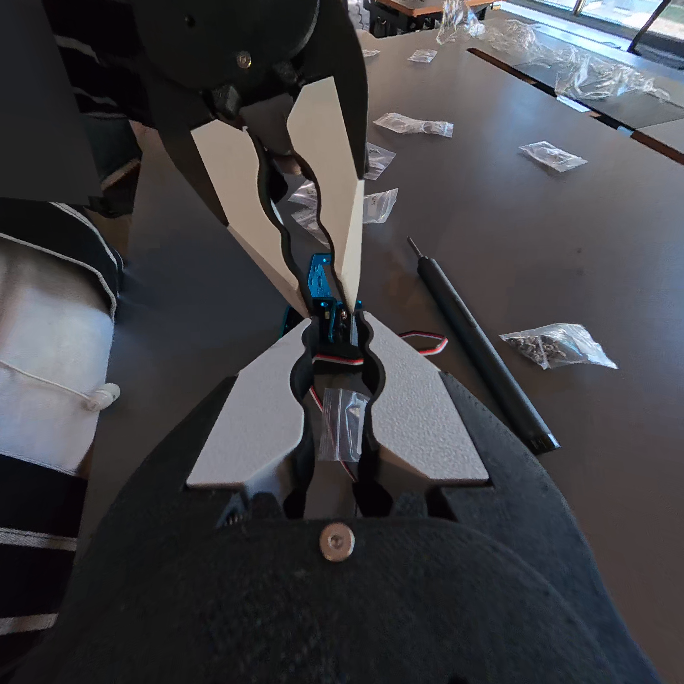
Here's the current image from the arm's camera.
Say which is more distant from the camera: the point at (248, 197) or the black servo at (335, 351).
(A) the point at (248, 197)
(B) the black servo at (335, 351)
B

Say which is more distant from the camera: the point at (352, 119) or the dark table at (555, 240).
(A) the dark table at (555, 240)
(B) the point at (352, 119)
A

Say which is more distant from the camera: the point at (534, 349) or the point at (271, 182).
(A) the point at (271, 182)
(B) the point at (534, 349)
B

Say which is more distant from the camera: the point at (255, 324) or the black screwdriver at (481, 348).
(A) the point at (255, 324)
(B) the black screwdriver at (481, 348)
A

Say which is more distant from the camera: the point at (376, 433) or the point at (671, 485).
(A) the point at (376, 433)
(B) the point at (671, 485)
B

